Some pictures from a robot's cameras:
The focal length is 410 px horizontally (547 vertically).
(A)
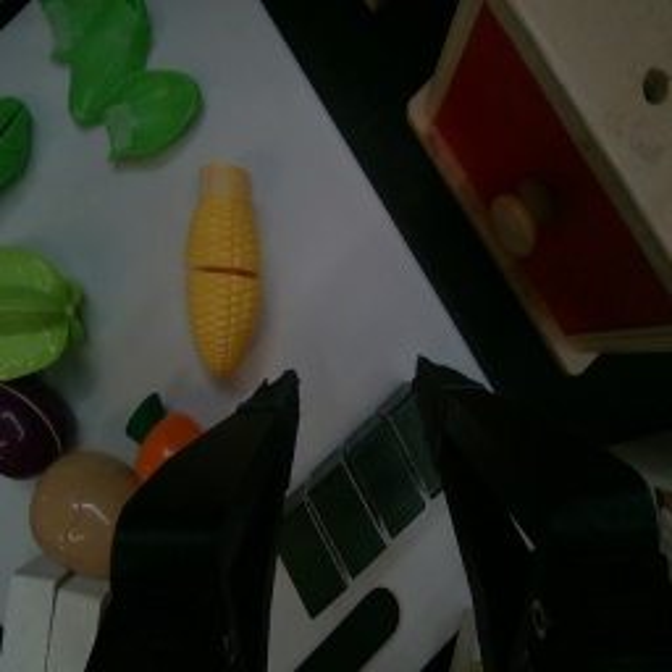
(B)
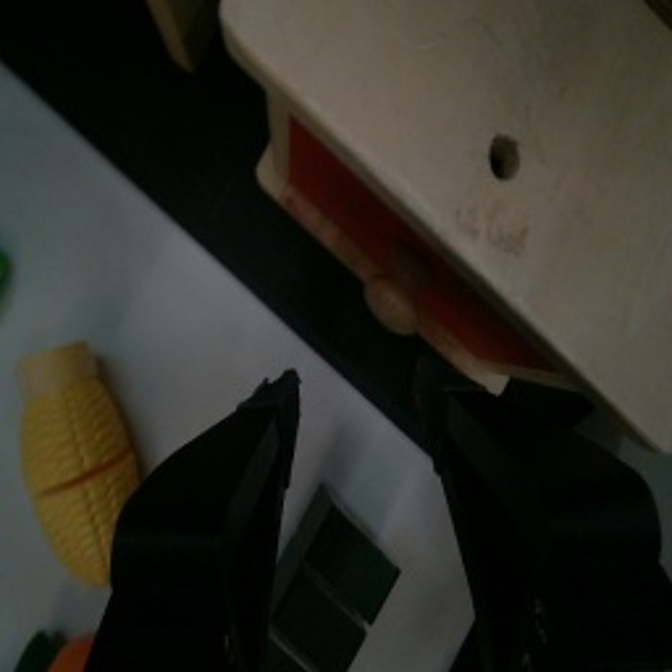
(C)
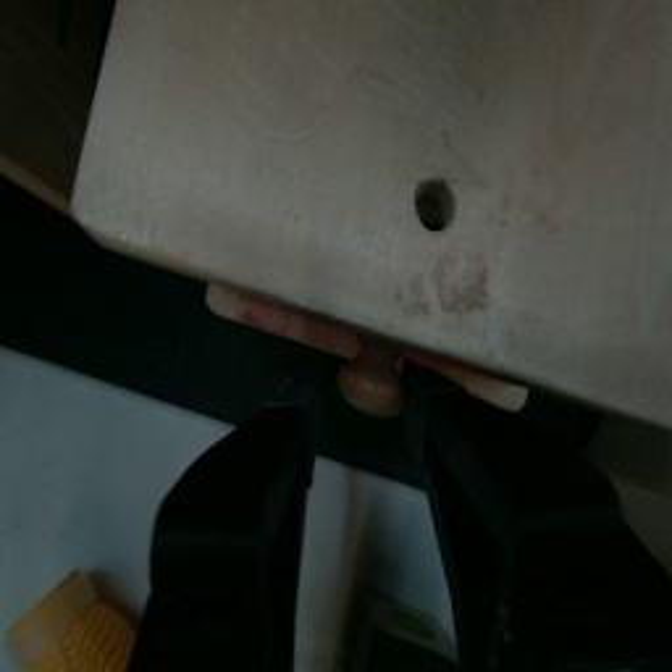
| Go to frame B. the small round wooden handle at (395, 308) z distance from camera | 15.1 centimeters |
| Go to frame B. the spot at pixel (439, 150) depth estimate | 10.5 centimeters |
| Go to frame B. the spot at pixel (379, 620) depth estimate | 21.0 centimeters |
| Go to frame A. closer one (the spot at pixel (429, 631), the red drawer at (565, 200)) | the red drawer at (565, 200) |
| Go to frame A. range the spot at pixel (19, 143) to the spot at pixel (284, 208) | 14.7 centimeters |
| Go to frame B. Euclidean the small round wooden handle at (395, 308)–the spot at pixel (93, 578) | 14.9 centimeters |
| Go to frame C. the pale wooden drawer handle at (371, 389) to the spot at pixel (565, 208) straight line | 6.7 centimeters |
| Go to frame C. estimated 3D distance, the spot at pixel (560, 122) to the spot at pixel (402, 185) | 3.7 centimeters |
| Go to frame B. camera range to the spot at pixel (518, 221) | 10.8 centimeters |
